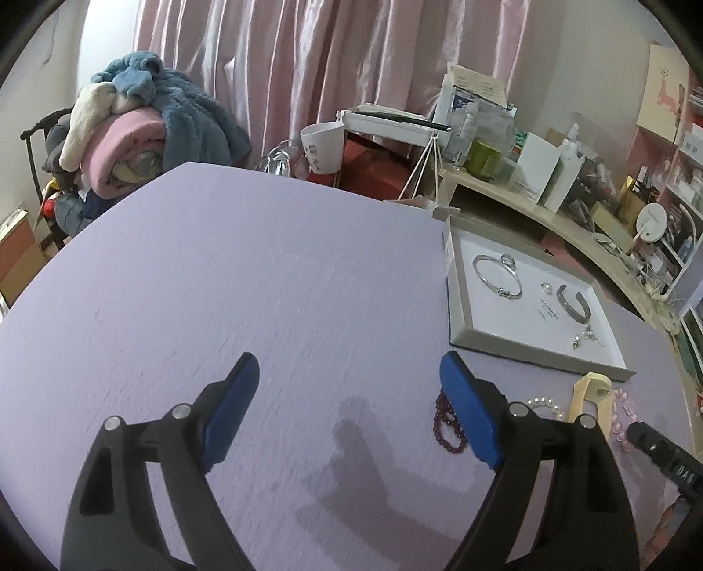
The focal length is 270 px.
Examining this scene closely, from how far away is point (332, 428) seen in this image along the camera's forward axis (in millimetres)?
152

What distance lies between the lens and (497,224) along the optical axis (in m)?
0.661

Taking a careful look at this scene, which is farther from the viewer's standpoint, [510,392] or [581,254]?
[581,254]

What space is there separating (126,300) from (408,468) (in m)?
0.263

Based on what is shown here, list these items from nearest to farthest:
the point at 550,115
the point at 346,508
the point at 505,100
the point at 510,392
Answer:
1. the point at 346,508
2. the point at 510,392
3. the point at 505,100
4. the point at 550,115

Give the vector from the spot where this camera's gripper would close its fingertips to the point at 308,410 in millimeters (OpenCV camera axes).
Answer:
(-27, 44, 28)

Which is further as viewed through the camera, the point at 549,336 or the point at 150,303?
the point at 549,336

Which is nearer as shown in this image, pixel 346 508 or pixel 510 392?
pixel 346 508

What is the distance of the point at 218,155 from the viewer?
0.793 meters

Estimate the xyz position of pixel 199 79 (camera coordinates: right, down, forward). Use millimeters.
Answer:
(-637, -872, 745)

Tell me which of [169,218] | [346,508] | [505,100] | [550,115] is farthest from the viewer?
[550,115]

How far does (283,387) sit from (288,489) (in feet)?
0.226

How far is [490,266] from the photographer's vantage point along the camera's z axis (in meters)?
0.309

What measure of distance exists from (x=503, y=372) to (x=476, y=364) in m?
0.029

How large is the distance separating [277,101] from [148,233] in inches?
32.33

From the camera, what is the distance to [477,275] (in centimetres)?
28.9

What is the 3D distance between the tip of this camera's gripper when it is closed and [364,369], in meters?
0.062

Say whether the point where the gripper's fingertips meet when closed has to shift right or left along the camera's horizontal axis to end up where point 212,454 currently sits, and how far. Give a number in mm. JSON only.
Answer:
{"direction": "left", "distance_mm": 40}

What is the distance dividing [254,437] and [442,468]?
0.121m

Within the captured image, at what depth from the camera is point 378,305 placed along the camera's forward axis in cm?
23.2

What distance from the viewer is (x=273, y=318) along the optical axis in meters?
0.203

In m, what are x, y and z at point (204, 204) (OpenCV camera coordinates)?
(-0.190, -0.108, 0.302)

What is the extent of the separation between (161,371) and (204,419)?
4.97 inches

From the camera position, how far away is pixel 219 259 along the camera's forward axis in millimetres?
237

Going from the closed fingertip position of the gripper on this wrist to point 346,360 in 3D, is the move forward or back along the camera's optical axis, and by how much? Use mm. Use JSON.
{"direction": "forward", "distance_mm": 59}

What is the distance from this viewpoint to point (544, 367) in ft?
0.683

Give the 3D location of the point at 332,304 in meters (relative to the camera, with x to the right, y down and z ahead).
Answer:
(-0.015, 0.015, 0.224)
